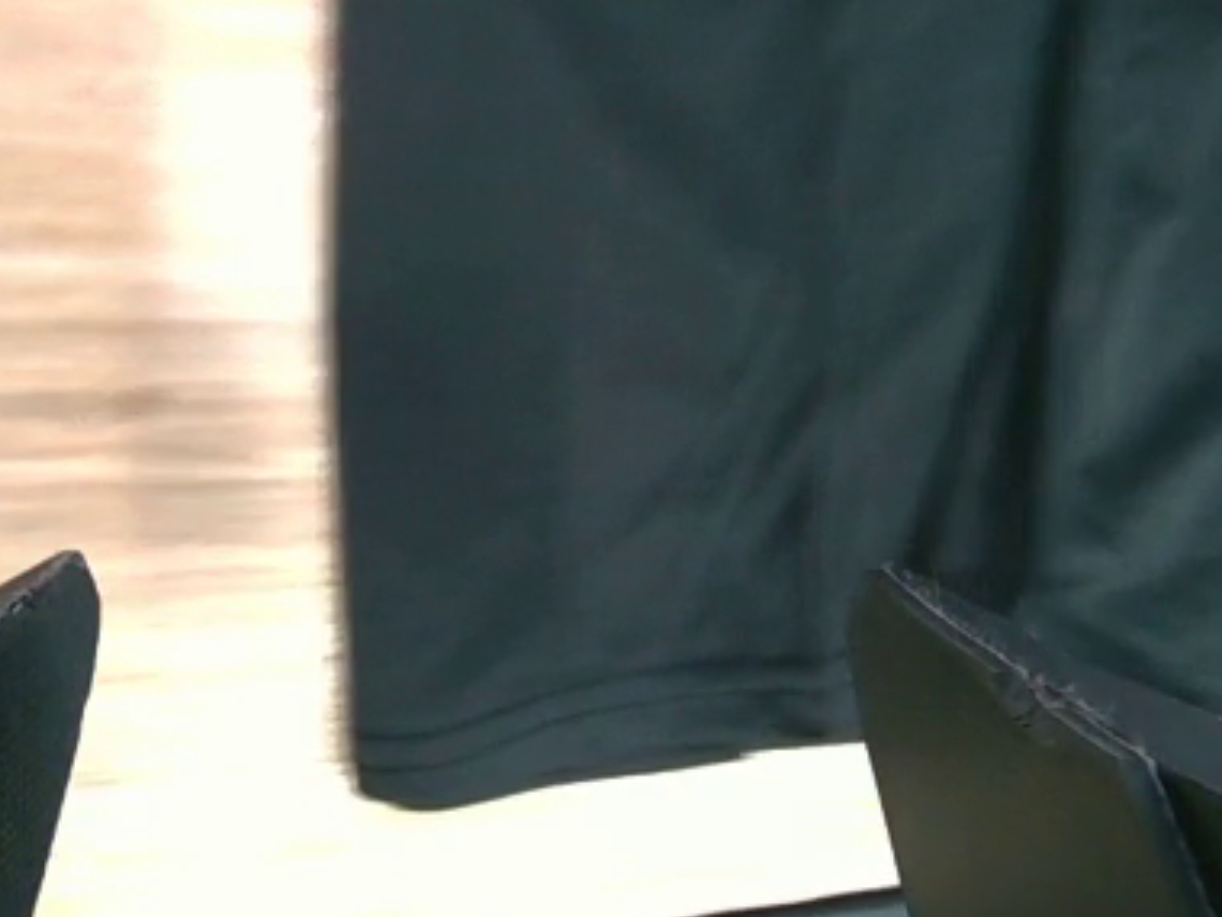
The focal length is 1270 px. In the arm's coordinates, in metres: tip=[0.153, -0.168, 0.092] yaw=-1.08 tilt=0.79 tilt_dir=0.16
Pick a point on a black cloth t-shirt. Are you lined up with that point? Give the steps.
Black cloth t-shirt: pixel (863, 56)
Spot straight below the gripper: (337, 482)
Error right in the picture ≈ 0.106 m
Error up in the picture ≈ 0.081 m
Picture right, in the arm's axes = (cos(yaw), sin(yaw)) = (cos(-1.08), sin(-1.08)) = (0.471, -0.882)
Picture up, in the arm's axes = (-sin(yaw), cos(yaw)) = (0.882, 0.471)
Move = error right · picture right + error up · picture up = 0.106 · (0.471, -0.882) + 0.081 · (0.882, 0.471) = (0.121, -0.055) m
New position = tip + move = (0.153, -0.168) + (0.121, -0.055) = (0.274, -0.223) m
Length of the move = √(0.121² + (-0.055)²) = 0.133 m
Lined up (within 0.02 m)? 0.133 ≥ 0.02, so no
